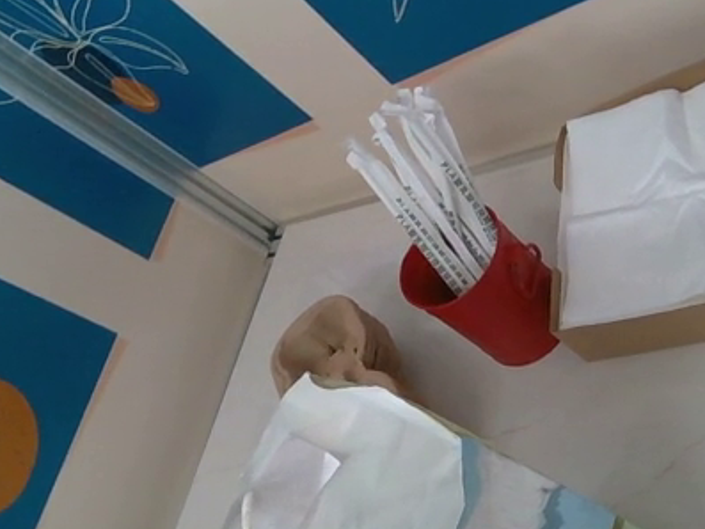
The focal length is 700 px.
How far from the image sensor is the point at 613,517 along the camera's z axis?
0.31 m

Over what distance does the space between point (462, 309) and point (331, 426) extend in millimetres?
198

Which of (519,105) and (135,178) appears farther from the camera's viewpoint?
(135,178)

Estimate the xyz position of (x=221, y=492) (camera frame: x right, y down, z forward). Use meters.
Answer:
(-0.153, 0.267, 0.805)

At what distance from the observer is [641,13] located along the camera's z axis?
55.4 centimetres

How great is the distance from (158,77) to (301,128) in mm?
170

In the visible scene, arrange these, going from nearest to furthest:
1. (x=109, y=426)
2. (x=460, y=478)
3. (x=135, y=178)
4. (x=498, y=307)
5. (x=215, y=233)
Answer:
(x=460, y=478) → (x=498, y=307) → (x=109, y=426) → (x=135, y=178) → (x=215, y=233)

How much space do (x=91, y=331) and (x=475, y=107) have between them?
21.39 inches

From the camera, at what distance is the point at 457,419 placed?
606 mm

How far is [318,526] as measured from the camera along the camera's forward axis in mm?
368

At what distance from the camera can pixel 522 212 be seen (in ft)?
2.23

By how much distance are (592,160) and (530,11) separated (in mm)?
133

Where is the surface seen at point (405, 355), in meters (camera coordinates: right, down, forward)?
(0.054, 0.092, 0.696)

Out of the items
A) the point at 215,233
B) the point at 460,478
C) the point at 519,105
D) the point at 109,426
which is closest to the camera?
the point at 460,478

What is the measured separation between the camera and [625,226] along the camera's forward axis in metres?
0.52

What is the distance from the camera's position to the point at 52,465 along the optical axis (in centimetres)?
83.1

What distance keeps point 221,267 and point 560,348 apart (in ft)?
1.96

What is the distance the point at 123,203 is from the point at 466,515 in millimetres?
803

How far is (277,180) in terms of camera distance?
37.45 inches

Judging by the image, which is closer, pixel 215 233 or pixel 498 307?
pixel 498 307

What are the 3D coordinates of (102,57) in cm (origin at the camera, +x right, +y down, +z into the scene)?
(-28.2, -23.2, 82.7)

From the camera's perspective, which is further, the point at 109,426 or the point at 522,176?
the point at 109,426

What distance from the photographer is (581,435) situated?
511 mm
